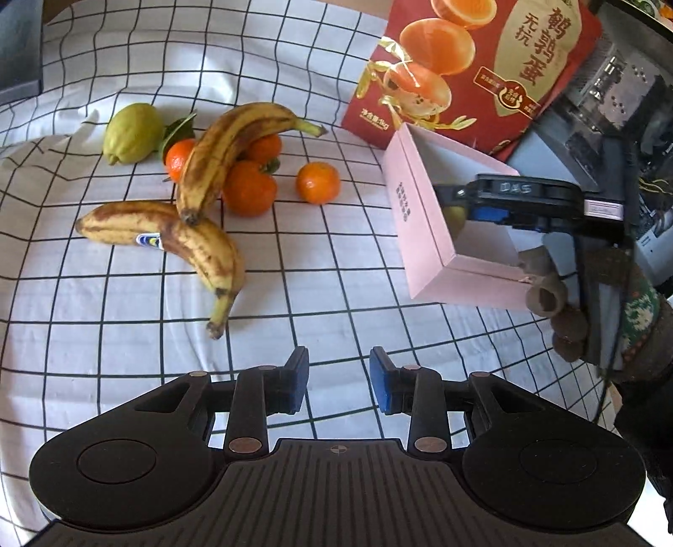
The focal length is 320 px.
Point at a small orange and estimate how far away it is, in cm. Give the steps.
Location: (319, 181)
Edge pixels: (295, 183), (340, 183)
Apparent size = 340 - 295 = 45 px
True size ≈ 4.1 cm
Depth = focal length × true size / apparent size = 320 × 4.1 / 45 = 29.2 cm
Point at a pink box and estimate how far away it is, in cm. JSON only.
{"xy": [473, 270], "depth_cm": 24.4}
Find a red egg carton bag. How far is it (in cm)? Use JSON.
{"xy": [468, 71], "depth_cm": 29.1}
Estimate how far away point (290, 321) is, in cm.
22.9
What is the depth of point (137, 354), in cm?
17.6
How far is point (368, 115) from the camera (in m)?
0.374
